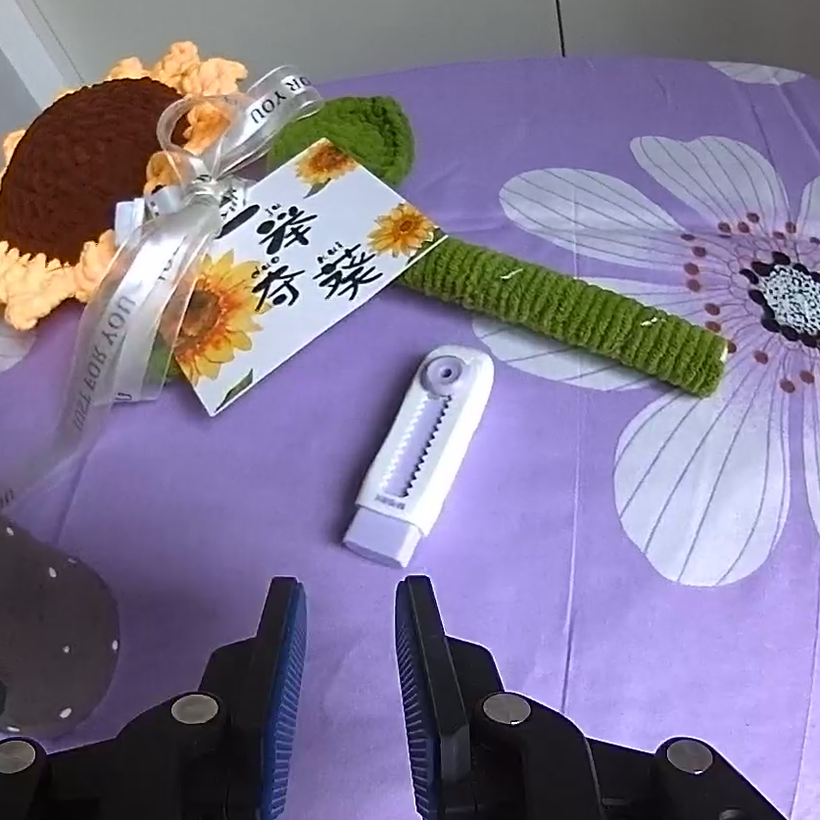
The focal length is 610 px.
Prompt: quick depth q: does the crocheted sunflower need to go farther from the cam or closer to the cam to get to the white correction-tape roller?
Response: Closer.

Prompt: If the robot picked up the white correction-tape roller, which horizontal direction would it need to carry it to reach the crocheted sunflower?
Response: Left.

Prompt: Would a finger opening of 1 cm be too small for the white correction-tape roller?
Response: Yep.

Prompt: With respect to the picture, does the white correction-tape roller head down or up to reach the crocheted sunflower?
Response: Up.

